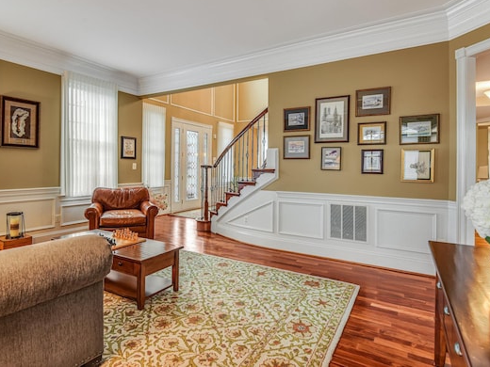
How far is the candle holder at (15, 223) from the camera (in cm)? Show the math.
Opposite edges: (15, 211), (15, 238)
Physical size ~ 36.7 cm
Size in pixels = 238 - 211 = 27 px
Focal length ~ 290 px
Distance from the camera = focal length * physical size / size in pixels = 290 * 36.7 / 27 = 394.2 cm
